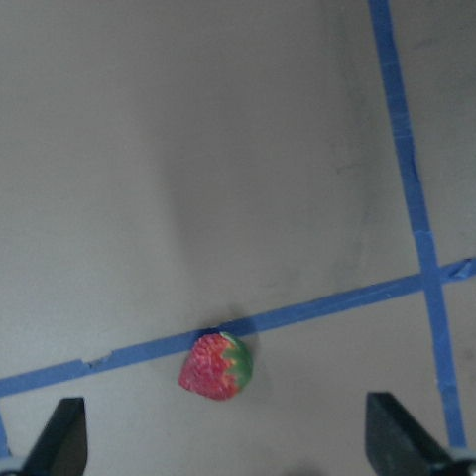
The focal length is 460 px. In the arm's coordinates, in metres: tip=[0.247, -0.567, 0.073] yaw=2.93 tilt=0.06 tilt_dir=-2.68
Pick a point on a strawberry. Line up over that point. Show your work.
Strawberry: pixel (216, 366)
Where the gripper would land: (208, 351)
Gap right in the picture ≈ 0.003 m
Gap up in the picture ≈ -0.006 m
Picture right, in the arm's axes = (cos(yaw), sin(yaw)) = (cos(2.93), sin(2.93)) = (-0.978, 0.210)
Picture up, in the arm's axes = (-sin(yaw), cos(yaw)) = (-0.210, -0.978)
Move = gap right * picture right + gap up * picture up = 0.003 * (-0.978, 0.210) + (-0.006) * (-0.210, -0.978) = (-0.002, 0.006) m
Target = tip + move = (0.247, -0.567) + (-0.002, 0.006) = (0.245, -0.561) m
Distance to move = sqrt((-0.002)^2 + 0.006^2) = 0.006 m
Already lined up (within 0.02 m)? 0.006 < 0.02, so yes
